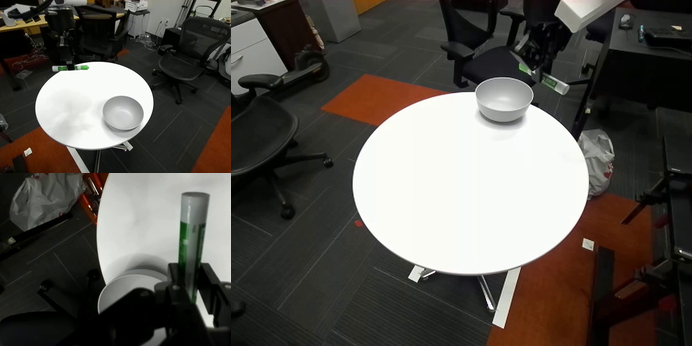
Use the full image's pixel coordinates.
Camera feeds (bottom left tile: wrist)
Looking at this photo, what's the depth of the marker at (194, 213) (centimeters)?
13 centimeters
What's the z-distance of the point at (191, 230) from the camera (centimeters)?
13 centimeters
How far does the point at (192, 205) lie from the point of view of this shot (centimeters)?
13 centimeters
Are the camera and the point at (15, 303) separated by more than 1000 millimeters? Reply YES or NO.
YES
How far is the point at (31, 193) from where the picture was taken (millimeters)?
1005 millimeters
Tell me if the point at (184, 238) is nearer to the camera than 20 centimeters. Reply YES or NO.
YES
